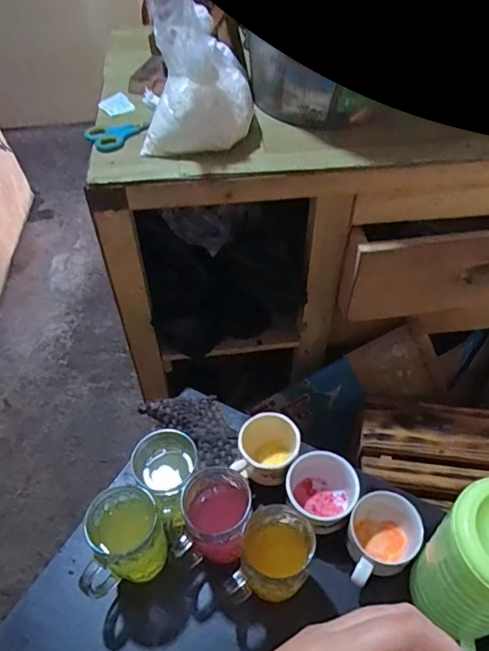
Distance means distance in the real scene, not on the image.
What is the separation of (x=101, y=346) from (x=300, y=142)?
4.284 ft

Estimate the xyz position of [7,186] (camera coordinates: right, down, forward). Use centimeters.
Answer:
(-99.5, -58.4, 210.2)

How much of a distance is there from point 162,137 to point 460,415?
64.6 centimetres

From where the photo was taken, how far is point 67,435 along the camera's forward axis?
4.741ft

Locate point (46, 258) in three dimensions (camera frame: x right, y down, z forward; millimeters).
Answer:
(-808, -272, 2023)

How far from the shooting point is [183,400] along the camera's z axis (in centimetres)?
70.8

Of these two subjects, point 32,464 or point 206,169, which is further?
point 32,464

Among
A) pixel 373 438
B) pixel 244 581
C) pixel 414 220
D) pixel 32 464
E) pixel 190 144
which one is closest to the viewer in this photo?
pixel 244 581

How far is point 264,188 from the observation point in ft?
2.045

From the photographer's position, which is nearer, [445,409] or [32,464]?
[445,409]

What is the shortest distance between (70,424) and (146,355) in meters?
0.793

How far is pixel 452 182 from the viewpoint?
653mm

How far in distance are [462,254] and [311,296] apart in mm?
222

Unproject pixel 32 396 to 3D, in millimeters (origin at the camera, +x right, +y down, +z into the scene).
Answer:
(-676, 226, 1565)

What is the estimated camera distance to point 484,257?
0.684 metres

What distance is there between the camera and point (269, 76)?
2.174 ft

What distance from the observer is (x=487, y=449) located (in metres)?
0.787

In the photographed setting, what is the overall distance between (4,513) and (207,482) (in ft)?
3.324

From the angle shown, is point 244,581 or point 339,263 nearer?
point 244,581

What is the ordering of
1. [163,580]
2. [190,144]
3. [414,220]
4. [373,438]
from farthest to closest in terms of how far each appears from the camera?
[373,438], [414,220], [190,144], [163,580]

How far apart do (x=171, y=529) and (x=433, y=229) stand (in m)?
0.533

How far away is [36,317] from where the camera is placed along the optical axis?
1.789 meters

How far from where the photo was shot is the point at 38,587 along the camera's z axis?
0.568 m
